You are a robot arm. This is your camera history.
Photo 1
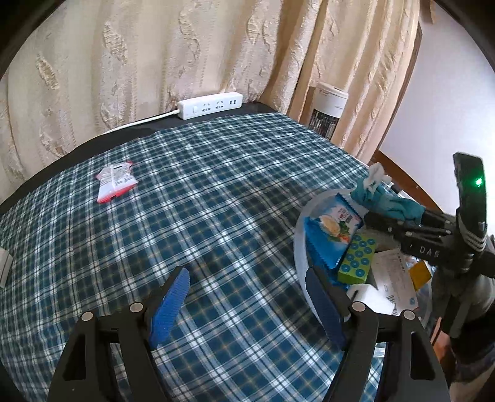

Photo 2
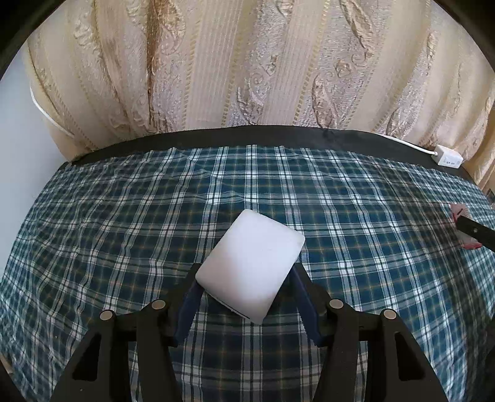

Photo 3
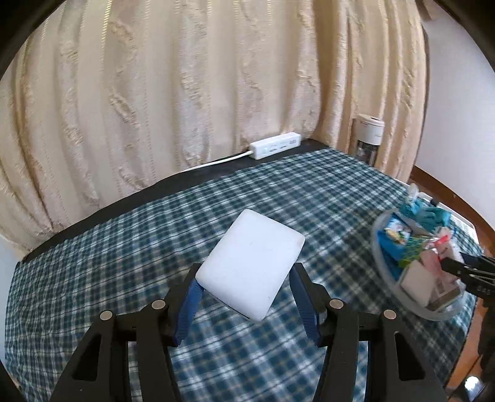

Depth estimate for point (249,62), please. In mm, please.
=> Roughly 366 mm.
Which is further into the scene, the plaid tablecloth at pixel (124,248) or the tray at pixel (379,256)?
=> The plaid tablecloth.
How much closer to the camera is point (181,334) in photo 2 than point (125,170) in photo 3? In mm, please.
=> 324 mm.
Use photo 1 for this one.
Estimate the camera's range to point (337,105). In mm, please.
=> Roughly 510 mm.
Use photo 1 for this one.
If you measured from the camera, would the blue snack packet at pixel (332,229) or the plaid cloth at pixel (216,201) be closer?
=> The blue snack packet.
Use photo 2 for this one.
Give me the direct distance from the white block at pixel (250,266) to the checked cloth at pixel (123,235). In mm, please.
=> Roughly 135 mm.
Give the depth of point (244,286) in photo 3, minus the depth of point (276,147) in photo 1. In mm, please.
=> -261 mm.
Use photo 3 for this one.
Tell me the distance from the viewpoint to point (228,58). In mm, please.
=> Roughly 336 mm.
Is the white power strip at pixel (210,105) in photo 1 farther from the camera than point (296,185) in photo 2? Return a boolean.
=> True
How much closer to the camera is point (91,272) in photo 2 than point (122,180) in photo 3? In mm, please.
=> 268 mm.
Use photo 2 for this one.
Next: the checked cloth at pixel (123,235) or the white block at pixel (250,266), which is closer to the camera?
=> The white block.
